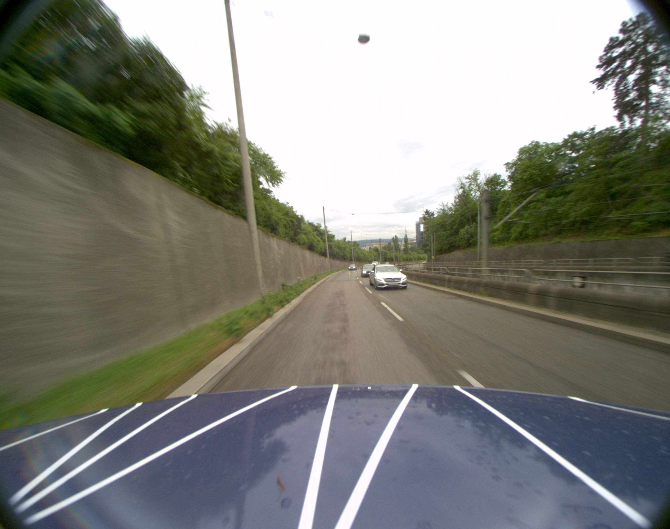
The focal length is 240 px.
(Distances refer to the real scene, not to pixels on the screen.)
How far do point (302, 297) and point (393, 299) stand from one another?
426 cm

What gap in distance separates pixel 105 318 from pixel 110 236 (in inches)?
48.4

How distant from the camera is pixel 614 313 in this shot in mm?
4640

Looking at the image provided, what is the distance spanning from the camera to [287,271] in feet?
47.8

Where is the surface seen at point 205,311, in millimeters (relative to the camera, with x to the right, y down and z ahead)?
(-3143, 1062, 5667)

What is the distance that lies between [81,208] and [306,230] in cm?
2813

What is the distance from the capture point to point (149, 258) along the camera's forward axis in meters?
4.25

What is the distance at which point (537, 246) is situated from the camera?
1087 inches

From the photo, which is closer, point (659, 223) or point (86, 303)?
point (86, 303)

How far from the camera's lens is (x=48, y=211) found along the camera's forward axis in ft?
9.29

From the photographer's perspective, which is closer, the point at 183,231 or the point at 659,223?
the point at 183,231

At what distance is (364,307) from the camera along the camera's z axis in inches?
352

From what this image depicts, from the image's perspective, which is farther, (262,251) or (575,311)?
(262,251)

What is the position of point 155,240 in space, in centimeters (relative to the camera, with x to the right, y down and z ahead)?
(-345, -51, 448)

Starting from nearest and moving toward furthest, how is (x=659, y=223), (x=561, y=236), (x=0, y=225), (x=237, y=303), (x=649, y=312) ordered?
(x=0, y=225) → (x=649, y=312) → (x=237, y=303) → (x=659, y=223) → (x=561, y=236)

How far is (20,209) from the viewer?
2587mm

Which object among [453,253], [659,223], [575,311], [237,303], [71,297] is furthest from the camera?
[453,253]

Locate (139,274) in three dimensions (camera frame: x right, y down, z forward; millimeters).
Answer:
(-3339, 124, 3994)

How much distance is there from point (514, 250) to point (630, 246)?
1340 centimetres

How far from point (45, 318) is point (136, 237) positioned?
1784mm

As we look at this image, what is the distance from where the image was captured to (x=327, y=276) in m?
28.7

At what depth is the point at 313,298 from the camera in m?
11.7

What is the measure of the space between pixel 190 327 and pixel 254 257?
15.7ft
